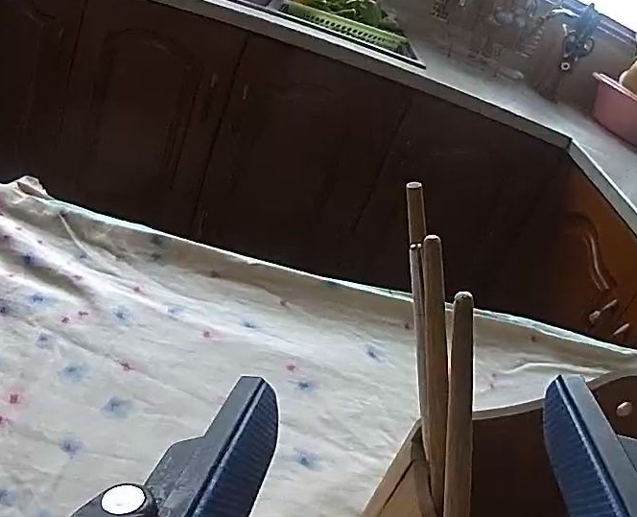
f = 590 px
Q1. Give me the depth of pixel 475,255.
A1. Approx. 1.34 metres

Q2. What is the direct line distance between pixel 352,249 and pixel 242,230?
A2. Approx. 0.26 metres

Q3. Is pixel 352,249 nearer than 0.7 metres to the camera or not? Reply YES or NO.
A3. NO

